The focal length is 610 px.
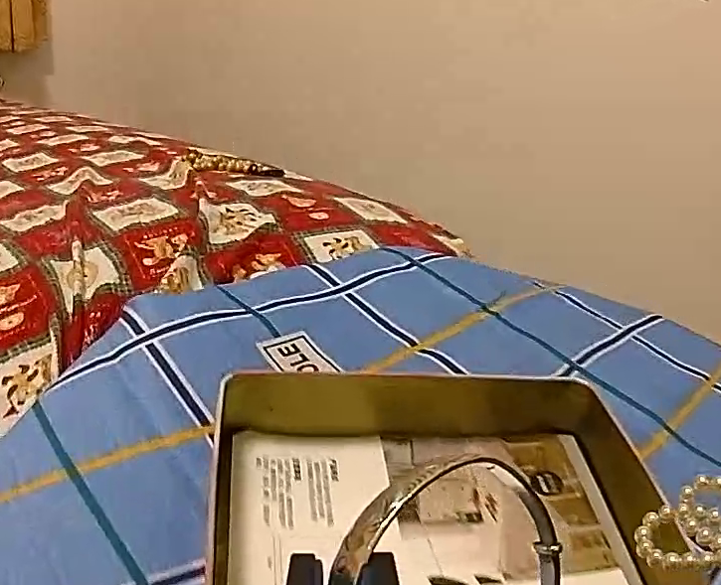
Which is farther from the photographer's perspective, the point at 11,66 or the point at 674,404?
the point at 11,66

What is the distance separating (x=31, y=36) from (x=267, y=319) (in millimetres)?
2054

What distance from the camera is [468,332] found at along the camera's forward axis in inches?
16.82

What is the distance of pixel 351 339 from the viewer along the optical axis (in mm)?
404

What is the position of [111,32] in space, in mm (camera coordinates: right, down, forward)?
(-959, -1090, 2161)

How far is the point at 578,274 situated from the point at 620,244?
13.4 centimetres

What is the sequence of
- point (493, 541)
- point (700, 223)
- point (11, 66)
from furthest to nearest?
point (11, 66) → point (700, 223) → point (493, 541)

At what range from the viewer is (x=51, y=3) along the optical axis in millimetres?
1919

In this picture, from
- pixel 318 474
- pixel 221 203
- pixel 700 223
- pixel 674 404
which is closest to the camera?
pixel 318 474

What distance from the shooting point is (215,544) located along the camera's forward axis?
0.667 ft

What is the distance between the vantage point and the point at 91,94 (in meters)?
2.219

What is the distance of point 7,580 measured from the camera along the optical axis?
0.202m

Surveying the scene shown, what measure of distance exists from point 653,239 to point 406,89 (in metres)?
0.719

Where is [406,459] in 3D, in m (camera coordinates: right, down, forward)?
(0.024, 0.087, 0.310)

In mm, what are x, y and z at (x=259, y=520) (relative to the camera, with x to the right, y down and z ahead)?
(-46, 103, 261)

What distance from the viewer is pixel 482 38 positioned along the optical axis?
4.497ft

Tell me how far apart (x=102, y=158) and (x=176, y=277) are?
0.470 m

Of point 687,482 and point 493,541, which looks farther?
point 687,482

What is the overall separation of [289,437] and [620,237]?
47.27 inches

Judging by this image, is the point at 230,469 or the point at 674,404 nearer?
the point at 230,469

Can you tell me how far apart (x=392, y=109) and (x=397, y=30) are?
0.723 ft

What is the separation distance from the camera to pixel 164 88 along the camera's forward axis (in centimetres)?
216.6

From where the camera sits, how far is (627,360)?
414 millimetres
